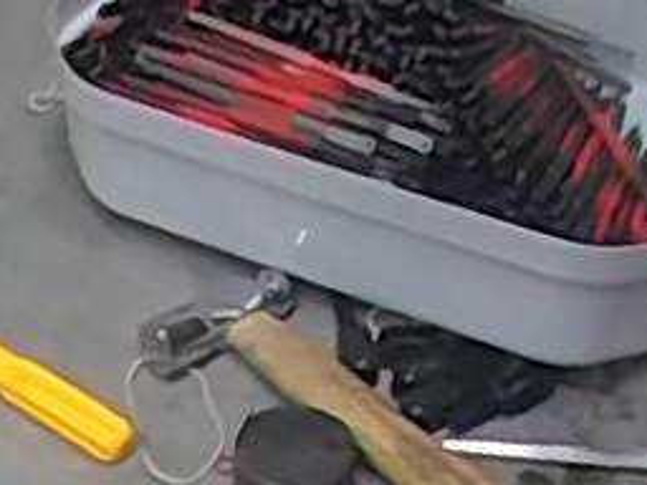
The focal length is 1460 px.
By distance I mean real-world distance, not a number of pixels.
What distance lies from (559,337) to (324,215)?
0.305ft

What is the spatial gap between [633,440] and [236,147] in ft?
0.56

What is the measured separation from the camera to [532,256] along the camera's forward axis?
485 millimetres

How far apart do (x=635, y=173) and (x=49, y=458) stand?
0.28 m

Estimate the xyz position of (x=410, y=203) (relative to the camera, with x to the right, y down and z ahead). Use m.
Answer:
(0.029, -0.013, 0.492)

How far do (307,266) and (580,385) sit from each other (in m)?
0.11

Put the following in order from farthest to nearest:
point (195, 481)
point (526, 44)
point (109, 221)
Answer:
point (526, 44) > point (109, 221) > point (195, 481)

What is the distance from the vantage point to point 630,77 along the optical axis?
2.154ft

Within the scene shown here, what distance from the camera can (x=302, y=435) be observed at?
1.549 feet

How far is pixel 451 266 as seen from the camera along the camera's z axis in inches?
19.82

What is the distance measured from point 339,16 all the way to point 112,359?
0.17m

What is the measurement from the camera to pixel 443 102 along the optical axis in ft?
1.91

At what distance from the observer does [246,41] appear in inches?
23.68

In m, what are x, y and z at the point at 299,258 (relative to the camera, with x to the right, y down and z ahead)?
(-0.009, 0.006, 0.543)

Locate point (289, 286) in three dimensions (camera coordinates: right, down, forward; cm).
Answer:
(-1.3, 1.7, 54.6)

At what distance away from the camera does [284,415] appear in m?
0.48

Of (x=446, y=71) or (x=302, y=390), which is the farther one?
(x=446, y=71)

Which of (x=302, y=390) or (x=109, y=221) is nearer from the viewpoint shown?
(x=302, y=390)

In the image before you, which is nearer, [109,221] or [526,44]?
[109,221]

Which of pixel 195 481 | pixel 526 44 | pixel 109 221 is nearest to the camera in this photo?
pixel 195 481

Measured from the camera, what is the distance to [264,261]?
1.814ft

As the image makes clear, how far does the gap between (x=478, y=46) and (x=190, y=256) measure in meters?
0.15

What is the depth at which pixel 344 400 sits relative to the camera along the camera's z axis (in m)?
0.50
